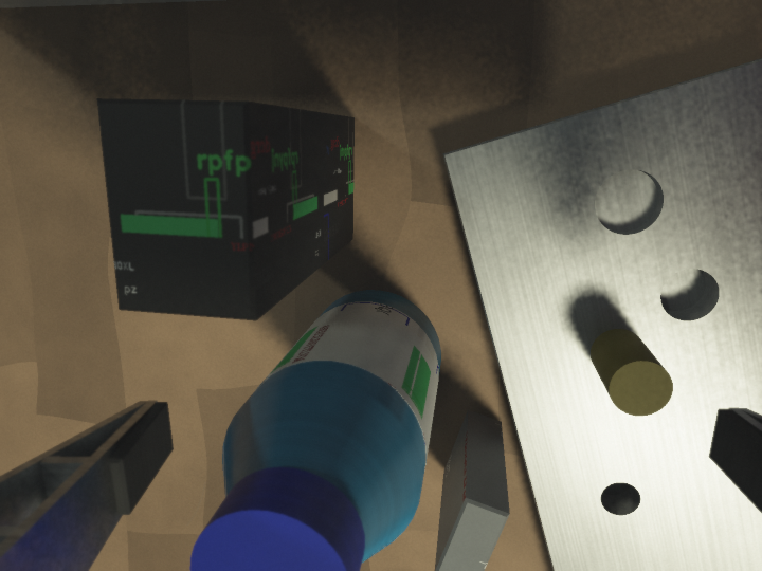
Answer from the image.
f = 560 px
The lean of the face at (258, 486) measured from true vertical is 0 degrees.
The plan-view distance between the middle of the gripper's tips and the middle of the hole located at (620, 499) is 3 inches.
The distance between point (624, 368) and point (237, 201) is 4 inches.
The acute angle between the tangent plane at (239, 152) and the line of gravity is 88 degrees.
